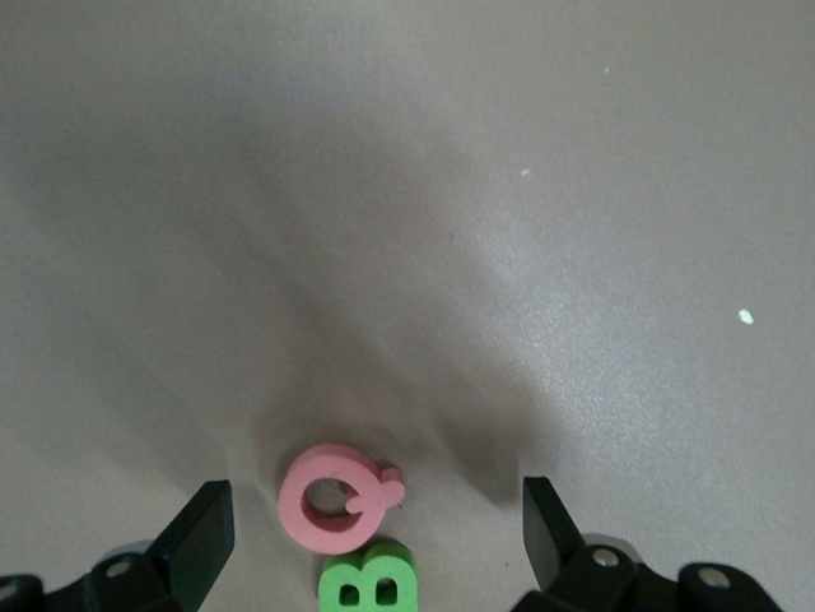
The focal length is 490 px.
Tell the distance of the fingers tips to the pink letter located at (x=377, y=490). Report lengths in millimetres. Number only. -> 18
